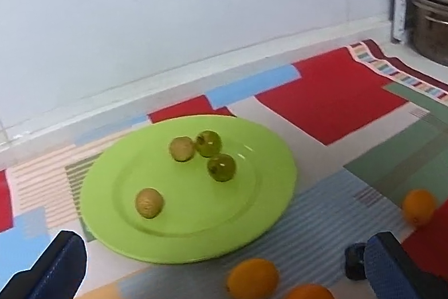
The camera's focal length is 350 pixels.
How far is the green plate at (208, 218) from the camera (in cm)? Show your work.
Physical span ≈ 21.2 cm
Edges: (82, 216), (293, 163)
Span in pixels = √((293 - 82)² + (216 - 163)²) = 218 px
Depth = focal length × physical span / span in pixels = 350 × 21.2 / 218 = 34.0 cm
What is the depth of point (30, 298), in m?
0.070
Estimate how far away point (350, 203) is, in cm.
31.5
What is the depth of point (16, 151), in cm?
39.1
